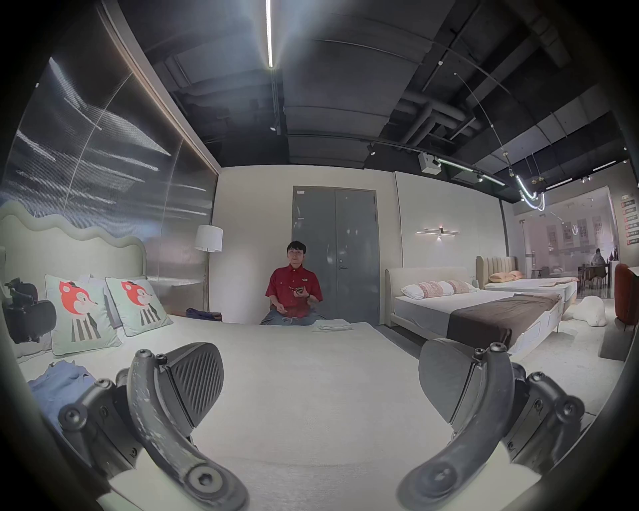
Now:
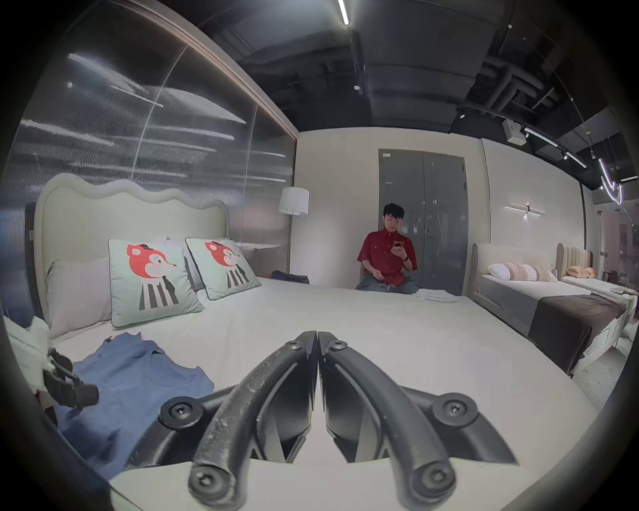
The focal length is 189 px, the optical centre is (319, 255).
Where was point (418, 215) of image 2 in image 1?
[331, 246]
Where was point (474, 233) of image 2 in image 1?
[385, 260]
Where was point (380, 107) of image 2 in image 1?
[297, 146]
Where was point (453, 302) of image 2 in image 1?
[348, 329]
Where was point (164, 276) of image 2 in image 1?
[88, 313]
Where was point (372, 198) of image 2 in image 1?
[285, 233]
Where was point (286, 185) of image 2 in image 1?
[204, 220]
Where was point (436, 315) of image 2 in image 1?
[324, 343]
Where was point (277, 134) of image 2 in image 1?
[199, 168]
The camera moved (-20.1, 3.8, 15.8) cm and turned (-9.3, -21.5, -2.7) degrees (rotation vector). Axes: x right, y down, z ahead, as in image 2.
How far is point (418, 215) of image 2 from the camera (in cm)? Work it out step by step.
Match in image 1: (331, 246)
Lens distortion: too large to triangulate
Estimated depth ≈ 251.4 cm
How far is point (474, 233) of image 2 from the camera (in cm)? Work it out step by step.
Match in image 1: (385, 260)
Lens distortion: too large to triangulate
Estimated depth ≈ 224.4 cm
